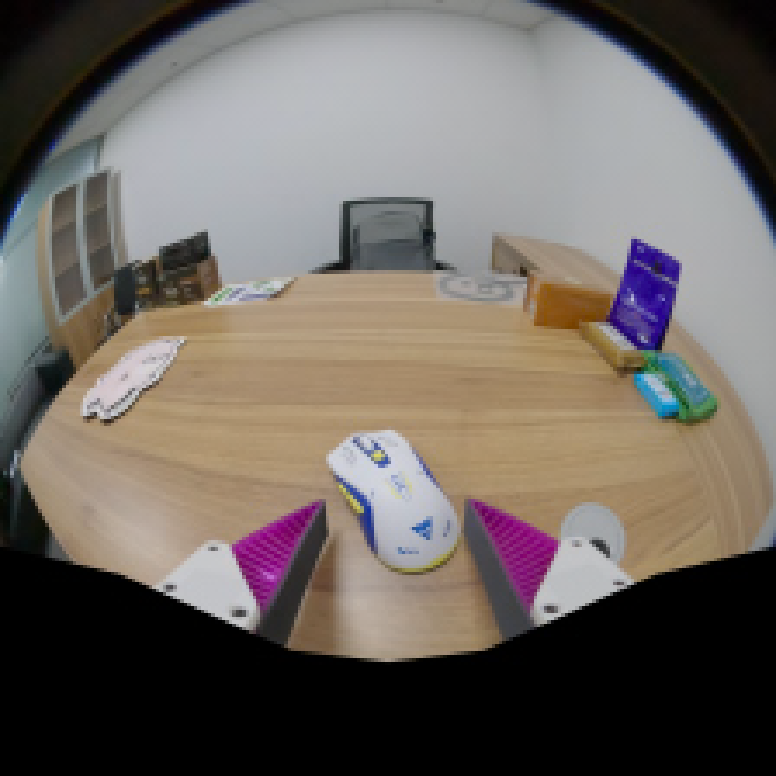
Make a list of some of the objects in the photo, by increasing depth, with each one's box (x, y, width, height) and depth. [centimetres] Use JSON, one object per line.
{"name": "white computer mouse", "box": [326, 430, 135, 142], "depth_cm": 17.6}
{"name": "brown cardboard box", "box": [523, 270, 90, 59], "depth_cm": 42.1}
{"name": "brown cardboard box", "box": [159, 256, 63, 49], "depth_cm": 58.9}
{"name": "black office chair", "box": [312, 197, 142, 77], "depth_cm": 113.6}

